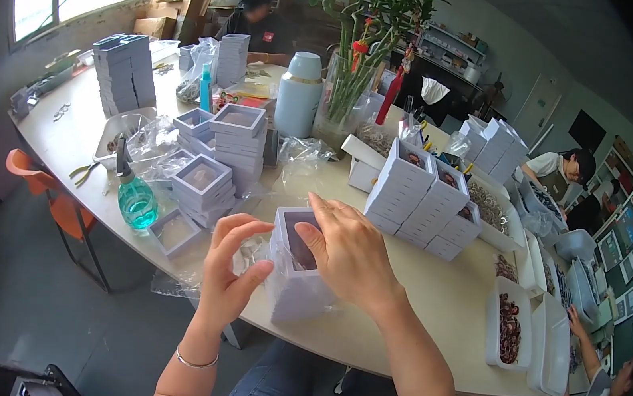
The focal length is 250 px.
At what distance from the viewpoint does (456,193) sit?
1.402 feet

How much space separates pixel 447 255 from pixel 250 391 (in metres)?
0.586

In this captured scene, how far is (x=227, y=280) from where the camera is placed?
229mm

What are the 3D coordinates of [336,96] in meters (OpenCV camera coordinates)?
(0.056, -0.262, 0.596)

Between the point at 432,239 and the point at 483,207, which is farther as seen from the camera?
the point at 483,207

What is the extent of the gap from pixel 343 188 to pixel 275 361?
485 mm

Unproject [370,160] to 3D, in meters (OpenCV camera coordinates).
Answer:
(0.136, -0.093, 0.603)

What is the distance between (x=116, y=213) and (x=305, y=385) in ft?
2.064

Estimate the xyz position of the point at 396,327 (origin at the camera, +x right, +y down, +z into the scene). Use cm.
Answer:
(8.4, 12.9, 21.5)

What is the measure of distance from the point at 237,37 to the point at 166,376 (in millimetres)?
969

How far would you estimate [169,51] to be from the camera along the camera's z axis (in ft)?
3.468

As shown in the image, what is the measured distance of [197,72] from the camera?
71.1cm

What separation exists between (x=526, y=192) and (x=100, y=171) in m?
1.580

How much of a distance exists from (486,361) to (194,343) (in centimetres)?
61.1

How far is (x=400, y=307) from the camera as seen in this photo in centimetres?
21.8

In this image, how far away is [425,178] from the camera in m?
0.443

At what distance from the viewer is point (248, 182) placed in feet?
1.619

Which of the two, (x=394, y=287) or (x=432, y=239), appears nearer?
(x=394, y=287)

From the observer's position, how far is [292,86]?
0.642 metres

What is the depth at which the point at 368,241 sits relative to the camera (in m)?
0.243
